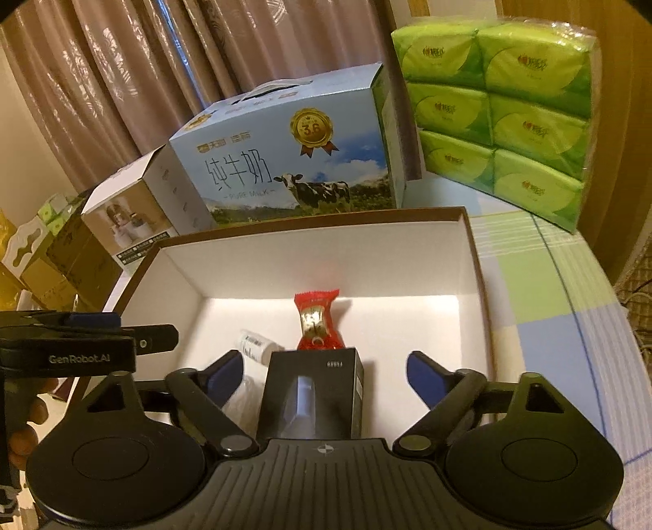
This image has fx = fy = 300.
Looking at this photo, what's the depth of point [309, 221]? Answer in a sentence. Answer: The depth is 27 centimetres.
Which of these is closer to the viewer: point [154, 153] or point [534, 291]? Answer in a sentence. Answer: Point [534, 291] is nearer the lens.
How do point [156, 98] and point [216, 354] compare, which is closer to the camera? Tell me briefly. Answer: Point [216, 354], it seems.
